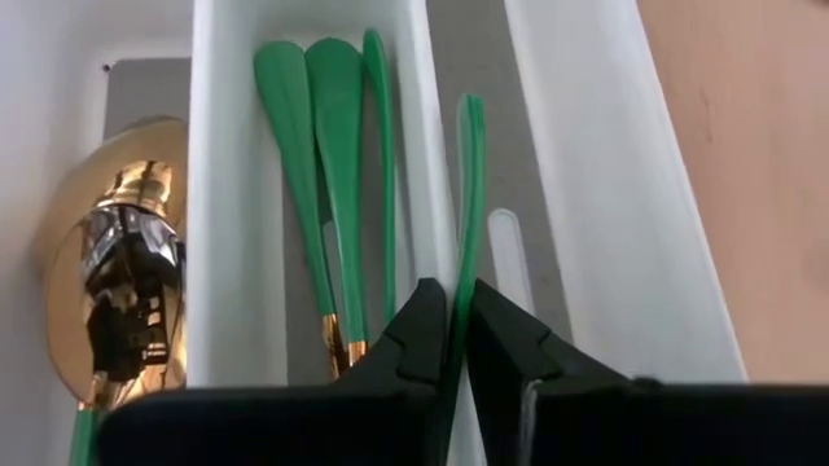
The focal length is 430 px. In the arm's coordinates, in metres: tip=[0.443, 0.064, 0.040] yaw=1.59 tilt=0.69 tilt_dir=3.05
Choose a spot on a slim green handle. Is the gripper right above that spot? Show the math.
Slim green handle: pixel (461, 295)
Going straight down, the gripper lands at: (435, 321)
Offset right in the image ≈ -0.001 m
Offset up in the image ≈ 0.000 m
Image right, in the arm's axes = (cos(yaw), sin(yaw)) = (cos(1.59), sin(1.59)) = (-0.019, 1.000)
Image up, in the arm's axes = (-sin(yaw), cos(yaw)) = (-1.000, -0.019)
Move = offset right · image right + offset up · image up = -0.001 · (-0.019, 1.000) + 0.000 · (-1.000, -0.019) = (0.000, -0.001) m
Goal = tip + move = (0.443, 0.064) + (0.000, -0.001) = (0.443, 0.063) m
Distance to move = √(0.000² + (-0.001)²) = 0.001 m
Lined up (within 0.02 m)? 0.001 < 0.02, so yes
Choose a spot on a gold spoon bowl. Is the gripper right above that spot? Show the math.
Gold spoon bowl: pixel (117, 271)
Going straight down, the gripper lands at: (435, 321)
Offset right in the image ≈ -0.092 m
Offset up in the image ≈ 0.010 m
Image right, in the arm's axes = (cos(yaw), sin(yaw)) = (cos(1.59), sin(1.59)) = (-0.019, 1.000)
Image up, in the arm's axes = (-sin(yaw), cos(yaw)) = (-1.000, -0.019)
Move = offset right · image right + offset up · image up = -0.092 · (-0.019, 1.000) + 0.010 · (-1.000, -0.019) = (-0.008, -0.092) m
Goal = tip + move = (0.443, 0.064) + (-0.008, -0.092) = (0.435, -0.028) m
Distance to move = √((-0.008)² + (-0.092)²) = 0.092 m
Lined up (within 0.02 m)? 0.092 ≥ 0.02, so no
